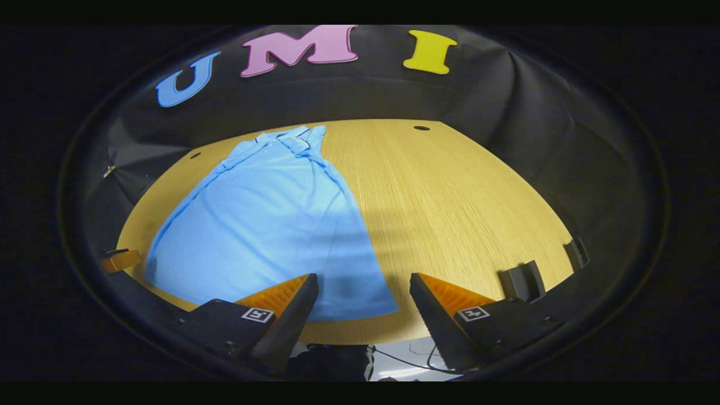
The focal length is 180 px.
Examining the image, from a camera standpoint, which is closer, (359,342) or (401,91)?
(359,342)

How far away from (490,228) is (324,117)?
25.53 inches

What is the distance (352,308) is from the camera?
137mm

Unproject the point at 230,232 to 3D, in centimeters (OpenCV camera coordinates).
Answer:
(-18.6, 4.4, 19.6)

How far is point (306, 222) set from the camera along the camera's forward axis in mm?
217

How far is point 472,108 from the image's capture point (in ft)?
1.59

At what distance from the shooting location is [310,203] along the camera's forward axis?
0.792 feet

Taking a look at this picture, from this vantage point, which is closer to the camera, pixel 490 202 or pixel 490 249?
pixel 490 249

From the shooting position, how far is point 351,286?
0.509 feet

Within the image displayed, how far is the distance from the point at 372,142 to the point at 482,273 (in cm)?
38.1

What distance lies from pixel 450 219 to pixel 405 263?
3.88 inches

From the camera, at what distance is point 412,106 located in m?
0.56

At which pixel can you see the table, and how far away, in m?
[454,212], 0.227 m

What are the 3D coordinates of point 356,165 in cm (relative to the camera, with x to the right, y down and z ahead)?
(-0.7, -7.7, 32.2)

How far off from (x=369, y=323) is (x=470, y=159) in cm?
42.6

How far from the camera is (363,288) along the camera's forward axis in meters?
0.15

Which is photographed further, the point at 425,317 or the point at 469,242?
the point at 469,242

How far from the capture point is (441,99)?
50.5cm
